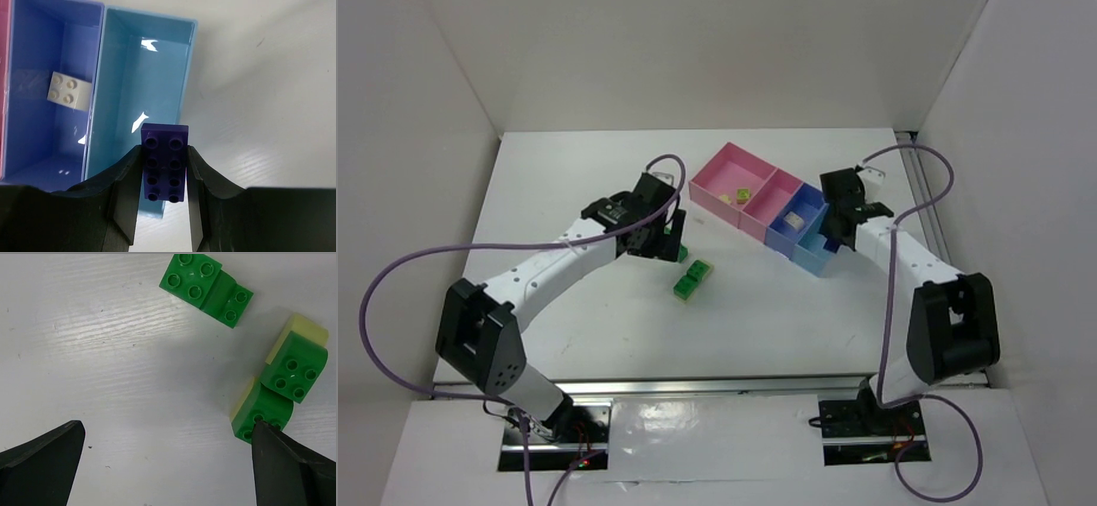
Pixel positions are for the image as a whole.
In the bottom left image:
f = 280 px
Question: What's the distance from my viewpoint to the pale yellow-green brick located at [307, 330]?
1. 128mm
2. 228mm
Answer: 2.

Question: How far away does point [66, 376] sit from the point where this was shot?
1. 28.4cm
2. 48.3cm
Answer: 1.

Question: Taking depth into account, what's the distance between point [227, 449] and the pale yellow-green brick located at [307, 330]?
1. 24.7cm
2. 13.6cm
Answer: 2.

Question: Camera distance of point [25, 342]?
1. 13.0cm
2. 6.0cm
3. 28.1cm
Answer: 3.

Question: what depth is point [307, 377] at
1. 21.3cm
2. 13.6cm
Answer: 1.

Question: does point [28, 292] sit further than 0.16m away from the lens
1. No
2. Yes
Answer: 2.

